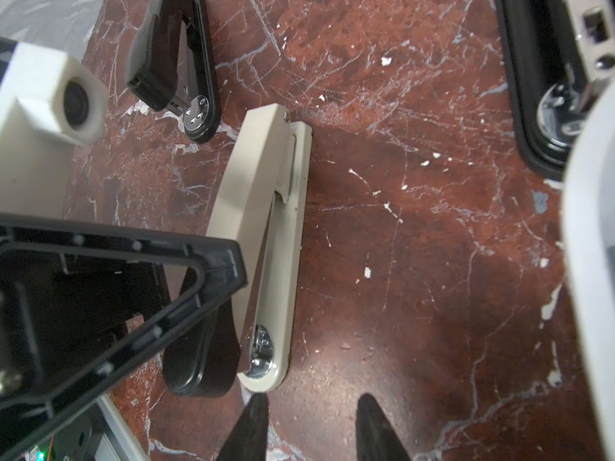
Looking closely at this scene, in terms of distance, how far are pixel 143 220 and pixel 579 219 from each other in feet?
0.974

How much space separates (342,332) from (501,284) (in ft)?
0.250

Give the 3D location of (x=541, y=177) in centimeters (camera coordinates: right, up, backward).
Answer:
(9.8, 2.1, -12.5)

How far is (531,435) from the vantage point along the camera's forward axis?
10.9 centimetres

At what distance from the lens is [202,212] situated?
233 millimetres

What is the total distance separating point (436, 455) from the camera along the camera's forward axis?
0.123 m

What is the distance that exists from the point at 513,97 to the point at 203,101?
0.212 meters

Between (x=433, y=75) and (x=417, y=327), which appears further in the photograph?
(x=433, y=75)

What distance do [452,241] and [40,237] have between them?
0.152m

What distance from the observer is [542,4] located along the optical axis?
0.131m

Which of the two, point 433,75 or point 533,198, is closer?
point 533,198

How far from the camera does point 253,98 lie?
0.226 meters

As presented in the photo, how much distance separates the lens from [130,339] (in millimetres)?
88

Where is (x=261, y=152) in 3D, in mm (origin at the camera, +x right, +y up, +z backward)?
(-25, 39, -160)

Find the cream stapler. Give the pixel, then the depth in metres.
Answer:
(263, 210), 0.158 metres

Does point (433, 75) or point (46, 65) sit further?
point (433, 75)

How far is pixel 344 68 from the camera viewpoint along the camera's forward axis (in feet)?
0.618

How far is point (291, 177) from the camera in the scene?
18.6 cm
